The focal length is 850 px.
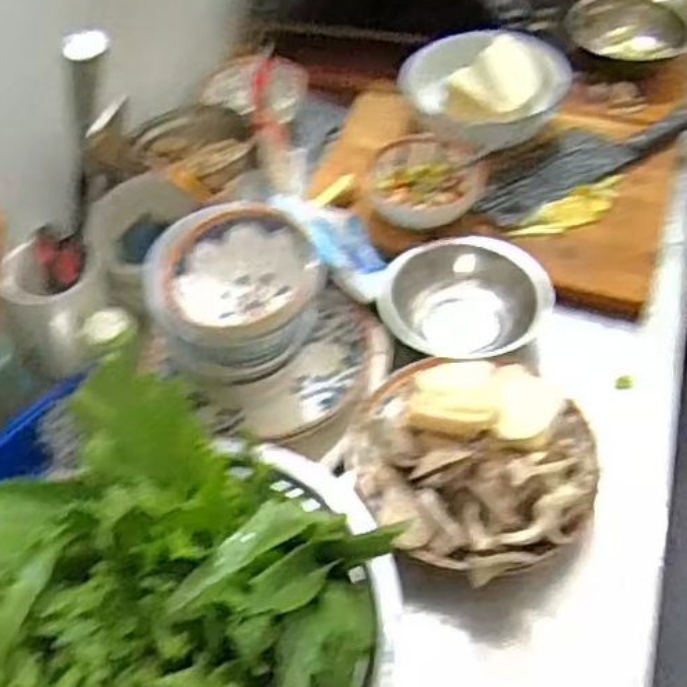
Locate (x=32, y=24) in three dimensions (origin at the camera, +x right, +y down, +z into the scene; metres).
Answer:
(-0.240, -0.247, 0.650)

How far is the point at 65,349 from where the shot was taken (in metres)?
0.719

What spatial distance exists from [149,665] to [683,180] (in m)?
0.753

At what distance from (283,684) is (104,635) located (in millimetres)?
106

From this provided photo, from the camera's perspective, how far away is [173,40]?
93.3 cm

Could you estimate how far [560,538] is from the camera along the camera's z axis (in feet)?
2.068

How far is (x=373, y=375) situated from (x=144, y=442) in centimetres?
24.1

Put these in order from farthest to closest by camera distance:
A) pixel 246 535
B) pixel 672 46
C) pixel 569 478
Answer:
pixel 672 46
pixel 569 478
pixel 246 535

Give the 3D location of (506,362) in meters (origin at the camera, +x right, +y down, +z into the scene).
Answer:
(0.142, 0.016, 0.739)

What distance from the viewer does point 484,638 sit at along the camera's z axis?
63.7 centimetres

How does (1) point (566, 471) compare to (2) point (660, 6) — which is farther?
(2) point (660, 6)

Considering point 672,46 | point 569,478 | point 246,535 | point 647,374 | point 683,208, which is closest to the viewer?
point 246,535

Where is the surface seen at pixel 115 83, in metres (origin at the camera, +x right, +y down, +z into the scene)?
(-0.236, -0.269, 0.872)

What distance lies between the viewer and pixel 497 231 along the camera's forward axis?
2.868ft

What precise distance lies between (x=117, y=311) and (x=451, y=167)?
365mm

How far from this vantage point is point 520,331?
0.802 meters

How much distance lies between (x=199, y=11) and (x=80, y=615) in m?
0.720

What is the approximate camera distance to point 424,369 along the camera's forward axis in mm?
741

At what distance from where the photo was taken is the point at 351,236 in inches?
33.89

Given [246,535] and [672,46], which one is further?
[672,46]

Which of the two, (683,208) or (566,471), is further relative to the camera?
(683,208)

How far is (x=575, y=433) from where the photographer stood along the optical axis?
68.9 centimetres

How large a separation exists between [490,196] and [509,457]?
33.7cm
